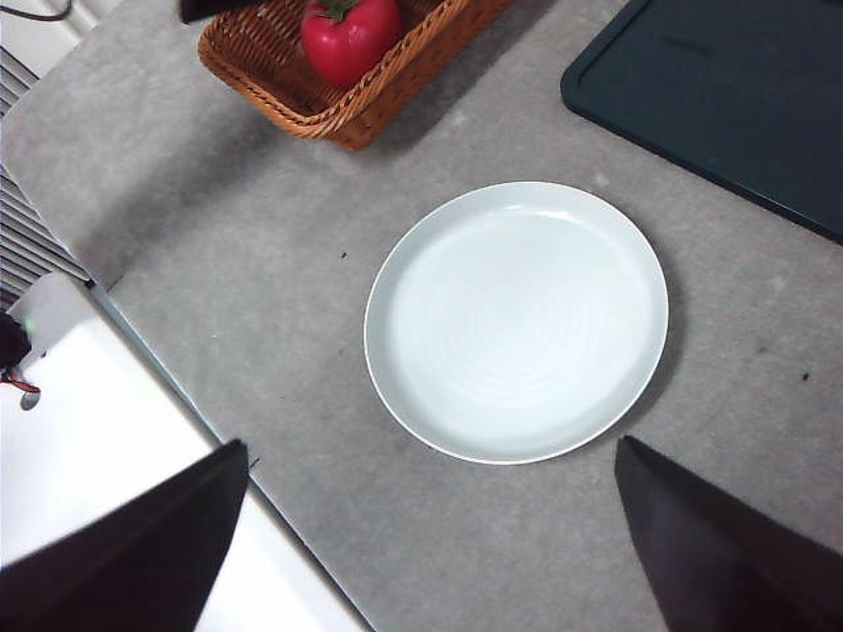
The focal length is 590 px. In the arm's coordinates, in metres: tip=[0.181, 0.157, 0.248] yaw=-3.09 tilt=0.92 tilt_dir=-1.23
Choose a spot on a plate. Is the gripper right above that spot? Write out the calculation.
Plate: at (516, 323)
Where the gripper would land: (578, 567)
Error right in the picture: about -0.022 m
Error up in the picture: about 0.140 m
Picture right, in the arm's axes = (cos(yaw), sin(yaw)) = (cos(-3.09), sin(-3.09)) = (-0.999, -0.052)
Picture up, in the arm's axes = (-sin(yaw), cos(yaw)) = (0.052, -0.999)
Move = error right * picture right + error up * picture up = -0.022 * (-0.999, -0.052) + 0.140 * (0.052, -0.999) = (0.029, -0.139) m
New position = tip + move = (0.181, 0.157) + (0.029, -0.139) = (0.210, 0.018) m
Length of the move = sqrt(0.029^2 + (-0.139)^2) = 0.142 m
Lined up (within 0.02 m)? 0.142 >= 0.02, so no
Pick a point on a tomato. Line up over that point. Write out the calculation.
Tomato: at (347, 33)
Where the gripper would land: (578, 567)
Error right in the picture: about -0.123 m
Error up in the picture: about 0.367 m
Picture right, in the arm's axes = (cos(yaw), sin(yaw)) = (cos(-3.09), sin(-3.09)) = (-0.999, -0.052)
Picture up, in the arm's axes = (-sin(yaw), cos(yaw)) = (0.052, -0.999)
Move = error right * picture right + error up * picture up = -0.123 * (-0.999, -0.052) + 0.367 * (0.052, -0.999) = (0.142, -0.360) m
New position = tip + move = (0.181, 0.157) + (0.142, -0.360) = (0.323, -0.203) m
Length of the move = sqrt(0.142^2 + (-0.360)^2) = 0.387 m
Lined up already (within 0.02 m)? 0.387 >= 0.02, so no
